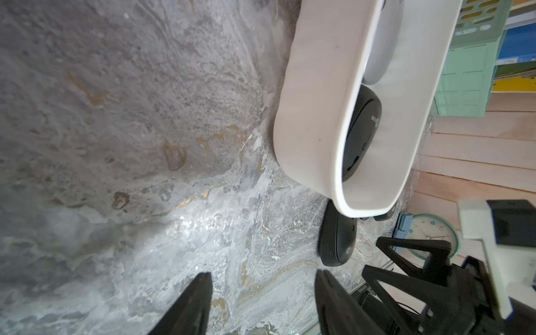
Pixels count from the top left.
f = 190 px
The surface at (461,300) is 0.127 m above the table.
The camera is 0.112 m above the table.
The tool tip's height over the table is 0.053 m.
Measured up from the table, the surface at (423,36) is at 0.045 m.
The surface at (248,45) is 0.000 m above the table.
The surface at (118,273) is 0.000 m above the table.
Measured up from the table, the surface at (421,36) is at 0.044 m.
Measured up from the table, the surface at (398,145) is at 0.051 m.
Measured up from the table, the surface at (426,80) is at 0.057 m.
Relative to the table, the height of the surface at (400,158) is 0.056 m.
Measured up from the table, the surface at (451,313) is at 0.123 m.
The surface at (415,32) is 0.038 m above the table.
